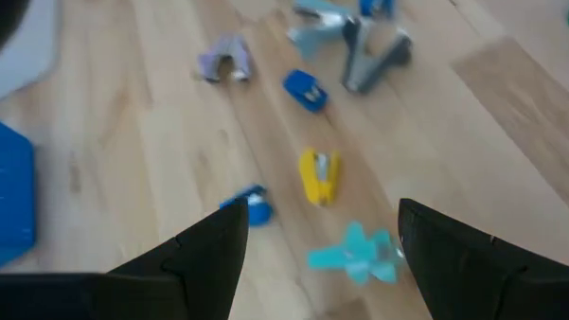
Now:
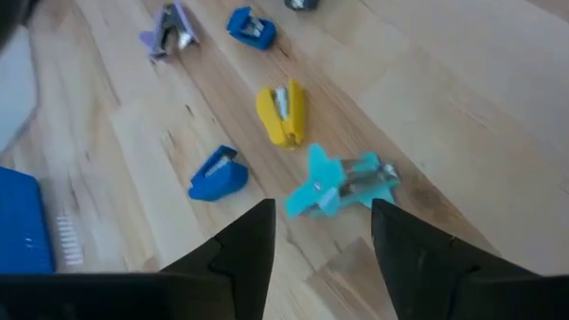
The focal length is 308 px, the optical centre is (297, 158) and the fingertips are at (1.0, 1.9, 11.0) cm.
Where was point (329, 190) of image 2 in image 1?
[360, 263]
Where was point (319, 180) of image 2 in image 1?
[352, 252]
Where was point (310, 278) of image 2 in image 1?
[309, 319]
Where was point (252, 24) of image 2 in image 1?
[310, 89]
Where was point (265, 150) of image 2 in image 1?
[291, 196]
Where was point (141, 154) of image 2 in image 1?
[164, 160]
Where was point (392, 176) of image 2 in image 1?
[399, 257]
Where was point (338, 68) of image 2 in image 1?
[373, 152]
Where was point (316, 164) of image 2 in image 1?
[353, 239]
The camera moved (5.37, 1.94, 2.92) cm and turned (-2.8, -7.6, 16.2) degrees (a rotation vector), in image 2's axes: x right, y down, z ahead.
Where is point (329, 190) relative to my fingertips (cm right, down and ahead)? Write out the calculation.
Match in image 1: (360, 263)
Lens distortion: small
With the camera's turn undone = (360, 263) rotated by (2.8, 7.6, -16.2) degrees = (428, 223)
Shift in x = 428 - 329 = 99 px
Pixels from centre = 428 - 297 = 131 px
Depth = (focal length * move right - pixels from centre * move ahead) / shift = (308 * 5.37 - 131 * 2.92) / 99 = (1653.96 - 382.52) / 99 = 1271.44 / 99 = 12.8 cm
Right of the camera = (x - centre x) * depth / focal length = (329 - 297) * 12.8 / 308 = 1.3 cm
Down from the camera = (y - centre y) * depth / focal length = (190 - 158) * 12.8 / 308 = 1.3 cm
Offset = (right, down, depth) - fingertips = (1.3, 1.3, 12.8) - (1.0, 1.9, 11.0) = (0.3, -0.6, 1.8) cm
Would the fingertips close on that exact spot? no
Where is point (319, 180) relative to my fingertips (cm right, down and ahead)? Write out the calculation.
Match in image 1: (352, 252)
Lens distortion: small
With the camera's turn undone = (352, 252) rotated by (2.8, 7.6, -16.2) degrees = (417, 214)
Shift in x = 417 - 319 = 98 px
Pixels from centre = 417 - 297 = 120 px
Depth = (focal length * move right - pixels from centre * move ahead) / shift = (308 * 5.37 - 120 * 2.92) / 98 = (1653.96 - 350.4) / 98 = 1303.56 / 98 = 13.3 cm
Right of the camera = (x - centre x) * depth / focal length = (319 - 297) * 13.3 / 308 = 1.0 cm
Down from the camera = (y - centre y) * depth / focal length = (180 - 158) * 13.3 / 308 = 1.0 cm
Offset = (right, down, depth) - fingertips = (1.0, 1.0, 13.3) - (1.0, 1.9, 11.0) = (0.0, -0.9, 2.3) cm
Would the fingertips close on that exact spot? no
